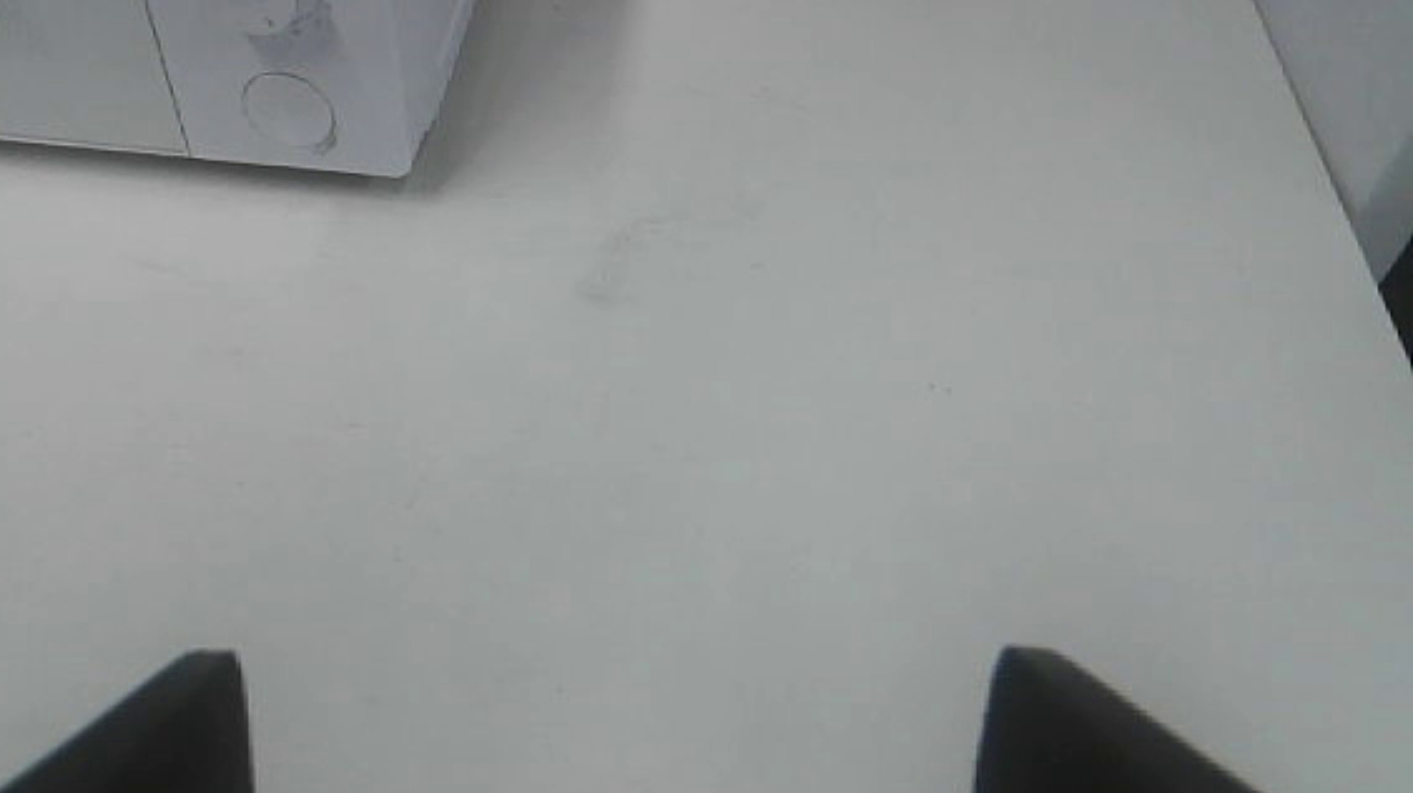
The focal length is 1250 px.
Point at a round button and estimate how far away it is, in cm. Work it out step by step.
Position in the image: (289, 111)
Edges: (247, 111), (332, 111)
Span in the image = 332 - 247 = 85 px
Actual span ≈ 3.5 cm
Distance = focal length * actual span / span in the image = 1250 * 3.5 / 85 = 51.5 cm
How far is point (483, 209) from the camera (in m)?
0.536
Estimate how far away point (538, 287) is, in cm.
50.6
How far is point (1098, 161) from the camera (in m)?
0.573
